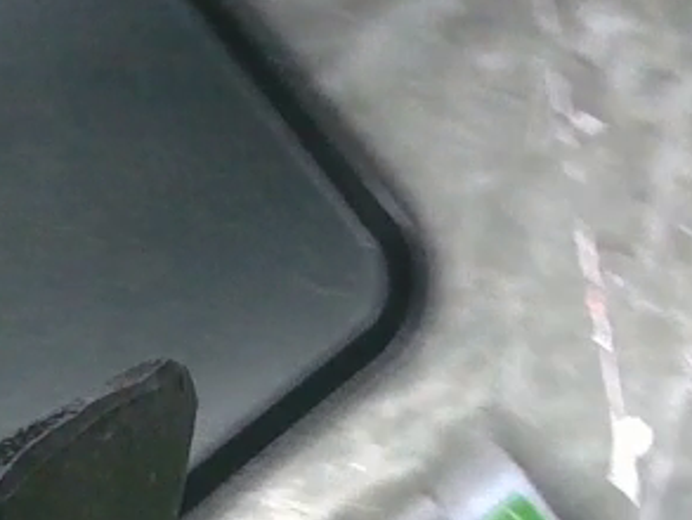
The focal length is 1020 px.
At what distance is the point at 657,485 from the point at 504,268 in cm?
11.1

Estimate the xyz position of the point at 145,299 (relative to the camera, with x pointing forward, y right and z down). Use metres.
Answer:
(0.373, -0.069, 0.014)

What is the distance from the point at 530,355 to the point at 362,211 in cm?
8.7

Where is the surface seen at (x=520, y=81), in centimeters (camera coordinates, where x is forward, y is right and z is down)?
(38.1, 6.7, -6.8)

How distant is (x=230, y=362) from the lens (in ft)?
1.240

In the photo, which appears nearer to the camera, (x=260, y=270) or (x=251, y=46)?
(x=251, y=46)

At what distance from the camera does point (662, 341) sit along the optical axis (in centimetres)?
39.6

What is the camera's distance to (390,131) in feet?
1.240

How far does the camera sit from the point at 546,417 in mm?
393

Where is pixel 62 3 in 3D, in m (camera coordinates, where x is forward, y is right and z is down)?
(0.363, -0.094, -0.087)

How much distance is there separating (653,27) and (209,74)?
6.65 inches

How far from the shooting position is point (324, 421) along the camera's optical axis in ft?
1.196

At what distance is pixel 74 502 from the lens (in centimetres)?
11.1

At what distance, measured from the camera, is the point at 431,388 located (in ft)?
1.272

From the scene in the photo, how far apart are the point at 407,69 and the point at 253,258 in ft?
0.292

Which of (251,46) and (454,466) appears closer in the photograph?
(251,46)

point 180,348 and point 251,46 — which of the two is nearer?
point 251,46

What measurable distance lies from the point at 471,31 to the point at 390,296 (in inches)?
4.05

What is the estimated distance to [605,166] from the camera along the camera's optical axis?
387mm

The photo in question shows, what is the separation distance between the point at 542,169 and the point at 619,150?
0.032 meters

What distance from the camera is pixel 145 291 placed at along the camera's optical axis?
1.224 feet
